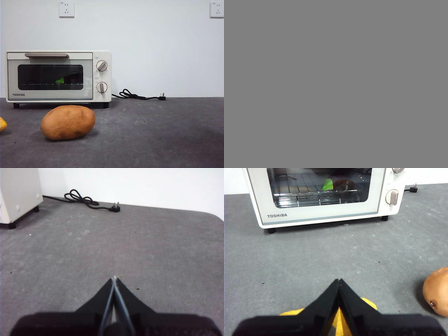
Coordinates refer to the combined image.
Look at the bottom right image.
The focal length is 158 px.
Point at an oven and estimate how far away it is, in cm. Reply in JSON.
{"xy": [322, 217], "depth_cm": 39.6}
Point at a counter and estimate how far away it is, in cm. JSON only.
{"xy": [329, 259], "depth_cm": 32.8}
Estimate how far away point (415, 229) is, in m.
0.437
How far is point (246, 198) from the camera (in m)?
0.602
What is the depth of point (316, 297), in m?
0.252
